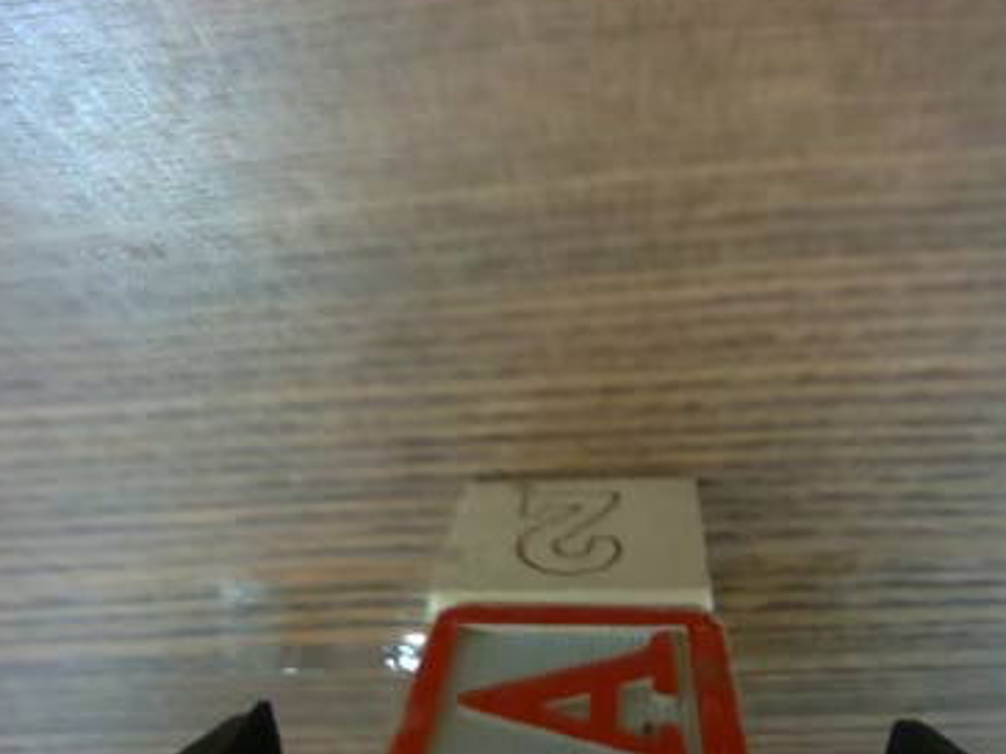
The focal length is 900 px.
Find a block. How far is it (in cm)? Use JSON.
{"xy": [555, 541], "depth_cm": 10.7}
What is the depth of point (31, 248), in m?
0.113
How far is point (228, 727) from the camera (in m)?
0.086
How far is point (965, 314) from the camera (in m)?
0.111
